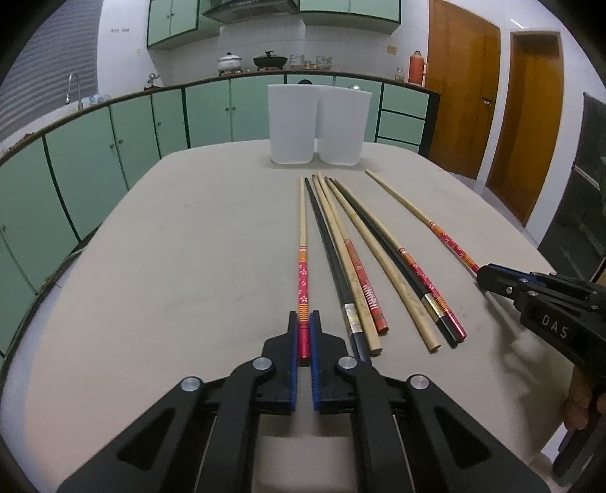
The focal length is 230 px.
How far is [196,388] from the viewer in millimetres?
57

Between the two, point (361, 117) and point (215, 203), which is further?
point (361, 117)

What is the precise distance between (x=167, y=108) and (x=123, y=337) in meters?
2.066

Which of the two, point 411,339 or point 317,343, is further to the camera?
point 411,339

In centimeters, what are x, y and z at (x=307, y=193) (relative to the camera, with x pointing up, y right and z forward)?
(7.3, 0.5, 25.8)

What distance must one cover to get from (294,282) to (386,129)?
185.1 cm

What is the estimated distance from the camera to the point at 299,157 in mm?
329

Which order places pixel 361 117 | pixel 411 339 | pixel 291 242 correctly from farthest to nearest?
1. pixel 361 117
2. pixel 291 242
3. pixel 411 339

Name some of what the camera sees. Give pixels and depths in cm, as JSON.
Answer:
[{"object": "beige table", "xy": [171, 266], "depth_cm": 16.2}]

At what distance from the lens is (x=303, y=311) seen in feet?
0.439

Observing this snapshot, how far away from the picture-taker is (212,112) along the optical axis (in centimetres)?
162.3

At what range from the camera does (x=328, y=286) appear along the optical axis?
154mm

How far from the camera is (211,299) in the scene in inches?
5.56

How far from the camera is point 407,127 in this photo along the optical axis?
58.77 inches

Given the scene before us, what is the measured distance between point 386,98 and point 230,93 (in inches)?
49.30

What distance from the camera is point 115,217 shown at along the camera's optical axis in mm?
219

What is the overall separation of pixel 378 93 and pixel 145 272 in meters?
1.871

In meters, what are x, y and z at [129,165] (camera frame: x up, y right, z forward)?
(0.628, -1.181, 1.160)
